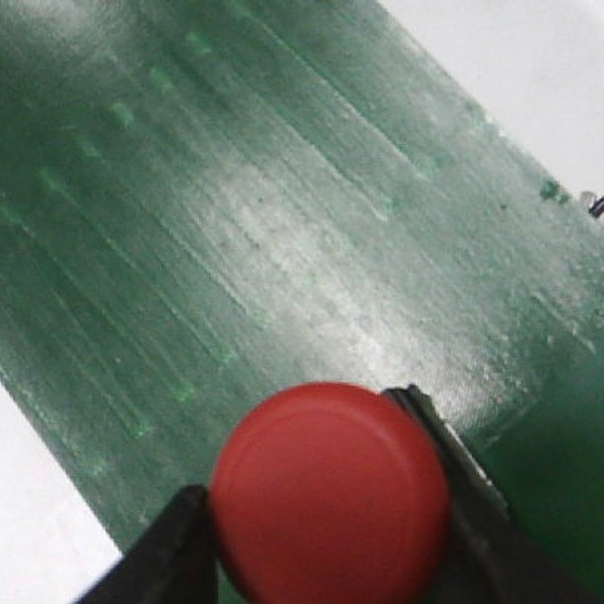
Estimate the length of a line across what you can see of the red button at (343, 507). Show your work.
True size: about 3.4 cm
Opposite edges: (218, 533), (445, 487)
Size in pixels = sqrt((445 - 218)^2 + (533 - 487)^2) = 232 px
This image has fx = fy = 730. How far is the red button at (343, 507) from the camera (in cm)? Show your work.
Distance = focal length * true size / size in pixels = 730 * 3.4 / 232 = 10.7 cm
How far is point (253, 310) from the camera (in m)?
0.197
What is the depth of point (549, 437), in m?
0.179
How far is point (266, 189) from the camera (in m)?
0.202
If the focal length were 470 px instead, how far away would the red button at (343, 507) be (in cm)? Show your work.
Distance = focal length * true size / size in pixels = 470 * 3.4 / 232 = 6.9 cm
